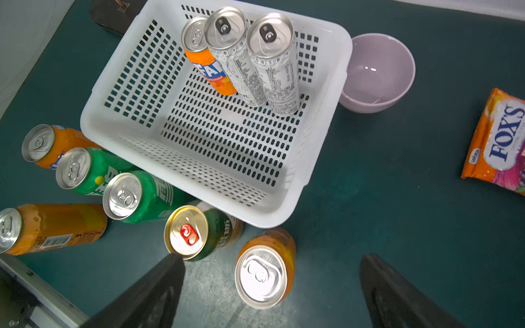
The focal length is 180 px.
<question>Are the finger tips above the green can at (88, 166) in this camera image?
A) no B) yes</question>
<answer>A</answer>
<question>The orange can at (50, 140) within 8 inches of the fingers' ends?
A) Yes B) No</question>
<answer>B</answer>
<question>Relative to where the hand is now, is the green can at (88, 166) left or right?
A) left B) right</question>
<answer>A</answer>
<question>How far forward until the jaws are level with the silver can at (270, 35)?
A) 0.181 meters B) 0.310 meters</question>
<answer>A</answer>
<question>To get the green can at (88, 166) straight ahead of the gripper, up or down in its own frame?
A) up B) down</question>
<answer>B</answer>
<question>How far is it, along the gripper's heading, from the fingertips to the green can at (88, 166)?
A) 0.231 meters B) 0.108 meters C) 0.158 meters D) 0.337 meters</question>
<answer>C</answer>
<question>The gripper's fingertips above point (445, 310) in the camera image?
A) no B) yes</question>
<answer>B</answer>
